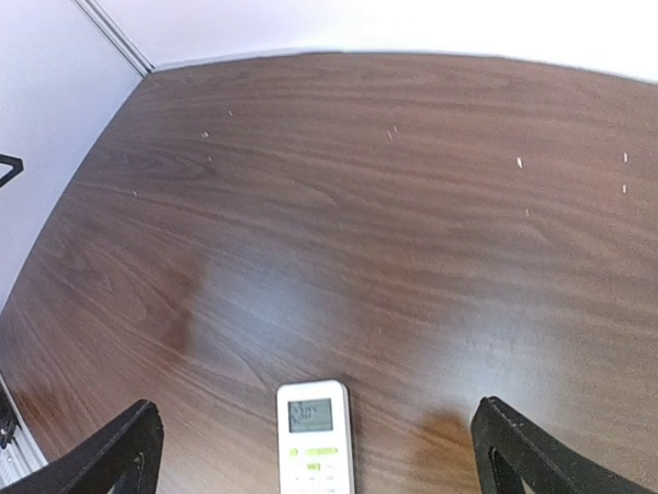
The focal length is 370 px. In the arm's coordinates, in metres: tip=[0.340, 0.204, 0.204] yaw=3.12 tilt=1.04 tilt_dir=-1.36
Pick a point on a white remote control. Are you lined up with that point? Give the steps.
White remote control: at (315, 458)
Where the gripper would land if it went straight down: (414, 432)
Offset right in the image ~ -0.074 m
Offset up in the image ~ -0.016 m
Image right, in the arm's axes = (cos(yaw), sin(yaw)) = (cos(3.12), sin(3.12)) = (-1.000, 0.022)
Image up, in the arm's axes = (-sin(yaw), cos(yaw)) = (-0.022, -1.000)
Move = offset right * image right + offset up * image up = -0.074 * (-1.000, 0.022) + (-0.016) * (-0.022, -1.000) = (0.074, 0.014) m
New position = tip + move = (0.340, 0.204) + (0.074, 0.014) = (0.414, 0.218) m
Distance to move = sqrt(0.074**2 + 0.014**2) = 0.075 m
Lined up (within 0.02 m)? 0.075 >= 0.02, so no
